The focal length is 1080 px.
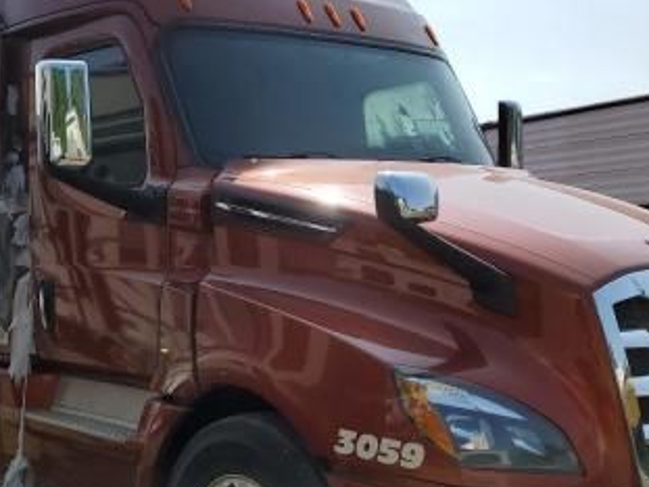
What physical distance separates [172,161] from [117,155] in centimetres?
37

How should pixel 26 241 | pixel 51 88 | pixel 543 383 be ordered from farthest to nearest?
pixel 26 241
pixel 51 88
pixel 543 383

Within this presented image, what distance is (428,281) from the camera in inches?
142

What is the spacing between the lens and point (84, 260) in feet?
15.6

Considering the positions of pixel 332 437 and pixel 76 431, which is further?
pixel 76 431

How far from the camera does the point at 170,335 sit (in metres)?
4.27

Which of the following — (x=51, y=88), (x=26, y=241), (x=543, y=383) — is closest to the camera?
(x=543, y=383)

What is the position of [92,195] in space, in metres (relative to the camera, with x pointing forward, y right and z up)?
(4.68, -1.01, 0.21)

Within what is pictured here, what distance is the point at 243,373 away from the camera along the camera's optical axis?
3.85 metres

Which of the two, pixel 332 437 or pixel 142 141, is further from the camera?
pixel 142 141

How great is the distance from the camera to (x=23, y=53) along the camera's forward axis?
5.26m

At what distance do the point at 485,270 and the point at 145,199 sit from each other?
157 centimetres

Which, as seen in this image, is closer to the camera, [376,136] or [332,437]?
[332,437]

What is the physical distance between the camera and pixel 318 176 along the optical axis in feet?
13.7

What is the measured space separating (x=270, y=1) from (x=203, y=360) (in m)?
1.78

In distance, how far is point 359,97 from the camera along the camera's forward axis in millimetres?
4963

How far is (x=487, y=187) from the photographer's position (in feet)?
14.6

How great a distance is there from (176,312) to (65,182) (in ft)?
3.23

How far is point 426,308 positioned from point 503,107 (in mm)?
2788

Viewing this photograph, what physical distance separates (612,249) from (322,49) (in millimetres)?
1832

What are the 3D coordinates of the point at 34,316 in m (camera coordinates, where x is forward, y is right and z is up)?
(5.06, -1.38, -0.35)

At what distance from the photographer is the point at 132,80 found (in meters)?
4.56

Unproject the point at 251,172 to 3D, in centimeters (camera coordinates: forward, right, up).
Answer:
(420, -29, 28)
